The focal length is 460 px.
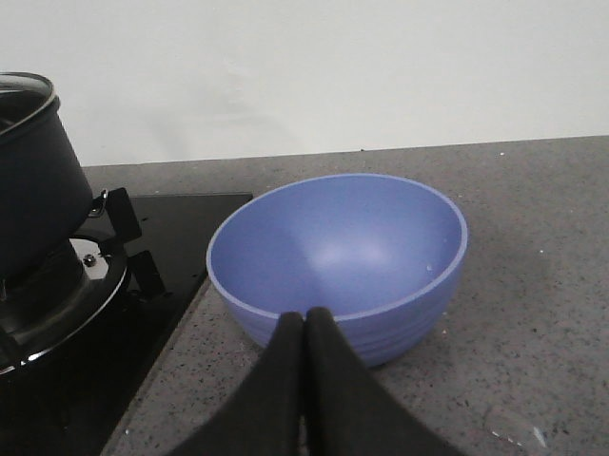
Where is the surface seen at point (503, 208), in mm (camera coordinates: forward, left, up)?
(396, -166, 8)

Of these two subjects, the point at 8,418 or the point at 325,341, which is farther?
the point at 8,418

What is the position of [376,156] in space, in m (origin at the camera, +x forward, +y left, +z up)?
(0.523, -0.077, 0.070)

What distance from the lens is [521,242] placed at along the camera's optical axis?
1.153 ft

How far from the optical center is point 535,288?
30.7cm

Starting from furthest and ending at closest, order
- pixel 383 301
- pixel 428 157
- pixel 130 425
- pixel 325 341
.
pixel 428 157
pixel 383 301
pixel 130 425
pixel 325 341

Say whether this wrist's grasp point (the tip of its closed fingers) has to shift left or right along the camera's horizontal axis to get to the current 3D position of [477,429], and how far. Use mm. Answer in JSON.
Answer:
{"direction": "right", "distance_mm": 82}

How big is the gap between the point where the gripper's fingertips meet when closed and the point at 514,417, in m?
0.168

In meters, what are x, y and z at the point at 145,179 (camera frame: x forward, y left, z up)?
(0.565, 0.197, 0.047)

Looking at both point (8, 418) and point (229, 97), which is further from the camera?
point (229, 97)

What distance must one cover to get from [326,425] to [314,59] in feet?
1.599

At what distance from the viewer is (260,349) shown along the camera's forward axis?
0.298m

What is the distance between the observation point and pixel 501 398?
0.797 feet

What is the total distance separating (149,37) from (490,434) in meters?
0.506

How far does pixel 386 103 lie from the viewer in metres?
0.523

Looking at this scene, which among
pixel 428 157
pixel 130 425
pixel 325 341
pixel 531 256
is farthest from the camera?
pixel 428 157

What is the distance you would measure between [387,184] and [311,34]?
0.254 m

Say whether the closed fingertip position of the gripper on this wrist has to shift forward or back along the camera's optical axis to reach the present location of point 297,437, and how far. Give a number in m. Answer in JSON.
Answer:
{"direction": "back", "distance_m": 0.051}

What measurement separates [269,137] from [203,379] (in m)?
0.347

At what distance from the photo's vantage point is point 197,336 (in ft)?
1.043

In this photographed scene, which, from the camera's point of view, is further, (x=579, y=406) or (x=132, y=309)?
(x=132, y=309)

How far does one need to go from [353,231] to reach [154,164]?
35.8 cm

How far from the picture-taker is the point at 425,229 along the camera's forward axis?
297 mm

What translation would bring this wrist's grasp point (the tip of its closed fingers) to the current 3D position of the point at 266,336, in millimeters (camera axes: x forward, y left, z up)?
(106, 20, -25)

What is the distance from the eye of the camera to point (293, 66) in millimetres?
518

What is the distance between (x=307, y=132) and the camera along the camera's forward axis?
0.559 m

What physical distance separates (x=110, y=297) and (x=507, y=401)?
276 mm
